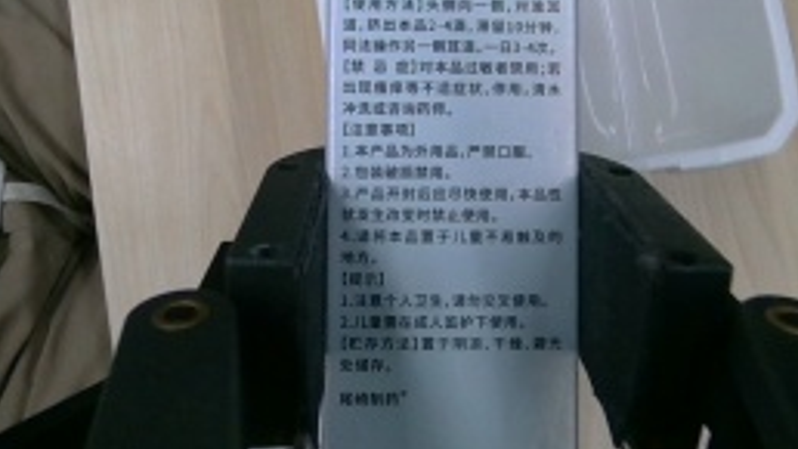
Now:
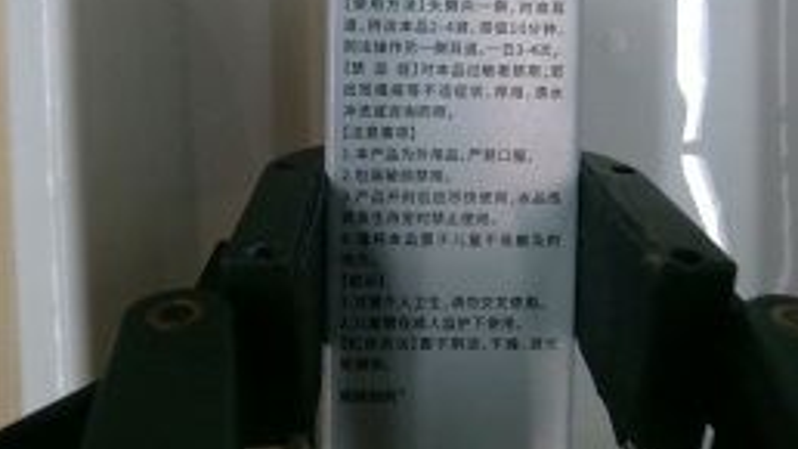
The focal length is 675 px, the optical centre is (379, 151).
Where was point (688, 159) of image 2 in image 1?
hidden
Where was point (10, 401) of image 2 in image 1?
[184, 224]
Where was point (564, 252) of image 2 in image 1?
moved
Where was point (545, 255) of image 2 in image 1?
moved
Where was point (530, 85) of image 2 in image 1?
moved
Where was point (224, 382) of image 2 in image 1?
on the gripper
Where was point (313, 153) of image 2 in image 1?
on the gripper
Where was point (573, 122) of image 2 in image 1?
moved
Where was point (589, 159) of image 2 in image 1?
on the gripper
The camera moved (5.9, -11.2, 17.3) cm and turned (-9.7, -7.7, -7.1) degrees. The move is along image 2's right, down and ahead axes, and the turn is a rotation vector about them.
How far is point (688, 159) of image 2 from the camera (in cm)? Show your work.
Match in image 1: hidden, so can't triangulate
Depth by eye ≈ 18.7 cm
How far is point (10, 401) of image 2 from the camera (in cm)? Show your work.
Match in image 1: (184, 224)
Lens distortion: small
Corrected for the turn = (184, 224) rotated by (9.7, 7.7, 7.1) degrees = (279, 91)
Disparity in y = 91 - 401 = -310 px
Pixels from centre = 91 - 151 = -60 px
Depth = (focal length · move down - pixels from centre · move ahead) / disparity = (675 · (-11.2) - (-60) · 17.3) / (-310) = (-7560 - (-1038)) / (-310) = -6522 / (-310) = 21.0 cm
